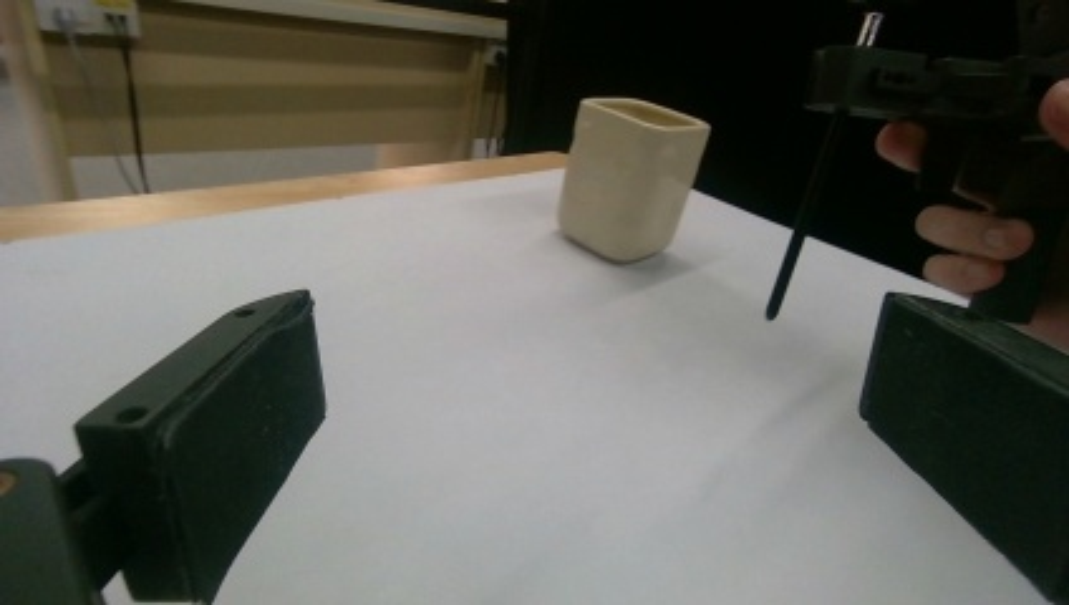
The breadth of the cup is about 9.6 cm.
